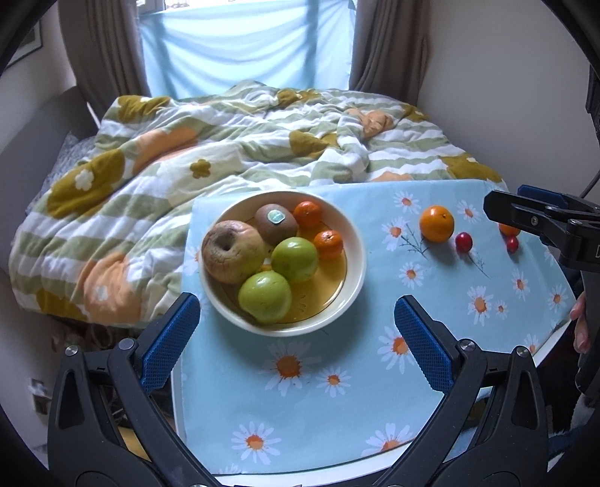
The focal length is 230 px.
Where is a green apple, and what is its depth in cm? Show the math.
Position in the image: (294, 257)
Edge pixels: (277, 245), (314, 272)
Span in pixels = √((314 - 277)² + (272 - 245)²) = 46 px
True span ≈ 5.0 cm
Depth = focal length × true span / span in pixels = 230 × 5.0 / 46 = 25.0 cm
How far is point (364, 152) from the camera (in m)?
0.682
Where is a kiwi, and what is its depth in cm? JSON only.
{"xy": [276, 224], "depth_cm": 27.8}
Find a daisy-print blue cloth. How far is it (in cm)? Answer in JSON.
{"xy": [340, 393], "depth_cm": 19.7}
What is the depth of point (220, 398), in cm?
18.7
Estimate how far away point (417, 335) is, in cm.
8.2
